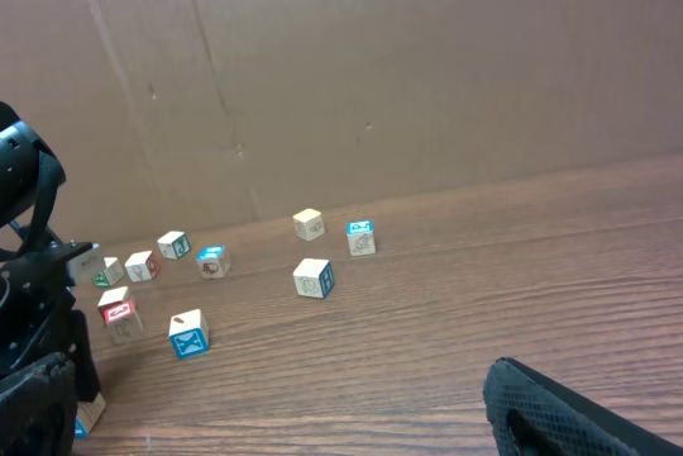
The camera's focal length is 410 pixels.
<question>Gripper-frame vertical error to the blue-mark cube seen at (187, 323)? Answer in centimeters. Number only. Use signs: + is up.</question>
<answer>-17.9</answer>
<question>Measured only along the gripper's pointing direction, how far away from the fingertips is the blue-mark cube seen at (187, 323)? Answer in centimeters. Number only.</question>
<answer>25.0</answer>
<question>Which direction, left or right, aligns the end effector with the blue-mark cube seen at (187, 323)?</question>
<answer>left</answer>
